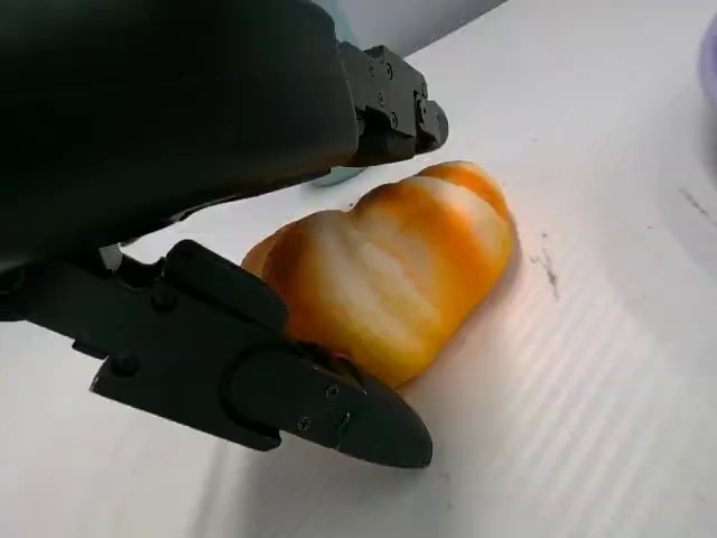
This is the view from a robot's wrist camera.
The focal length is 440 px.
Which is farther from the spot the photo was taken from, pixel (576, 416) or pixel (292, 516)?
Pixel (292, 516).
what is distance of pixel (601, 215) to the camera
5.8 in.
I want to know how far pixel (448, 438) is from the camera.
4.8 in.
What's the distance to pixel (622, 68) from the camera position?
7.8 in.
need distance pixel (576, 416) to pixel (622, 68)
6.6 in.
What distance separates pixel (292, 516) from pixel (448, 438)?
2.1 in.
Let me know the depth of pixel (660, 339).
4.4 in.
